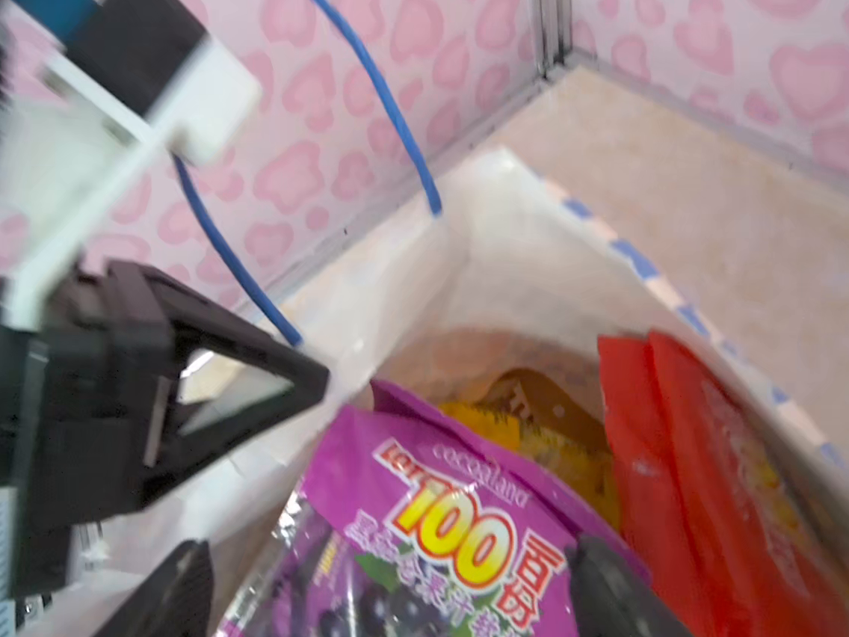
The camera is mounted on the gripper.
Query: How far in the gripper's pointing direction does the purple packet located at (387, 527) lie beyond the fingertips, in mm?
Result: Still 75 mm.
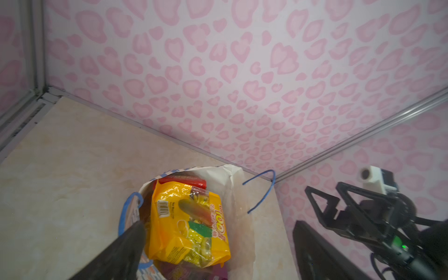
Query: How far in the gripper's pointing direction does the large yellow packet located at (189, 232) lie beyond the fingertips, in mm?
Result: Still 127 mm.
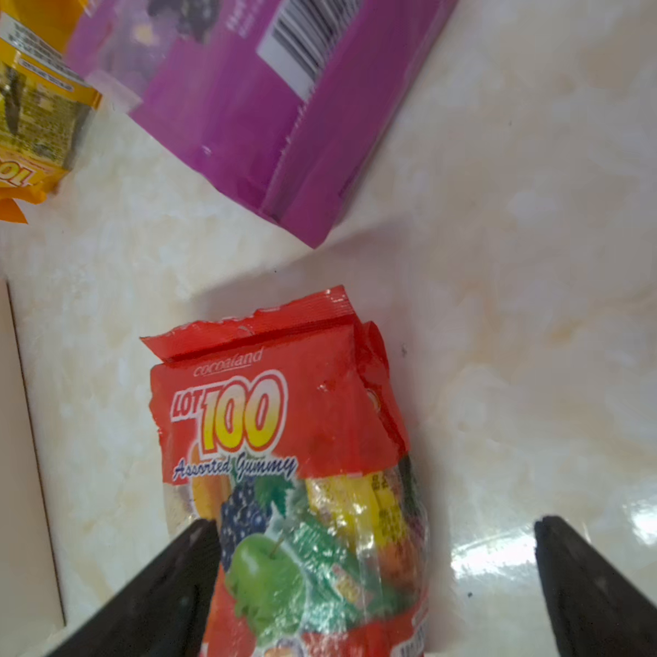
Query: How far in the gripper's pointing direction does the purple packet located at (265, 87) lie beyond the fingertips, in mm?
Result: Still 77 mm.
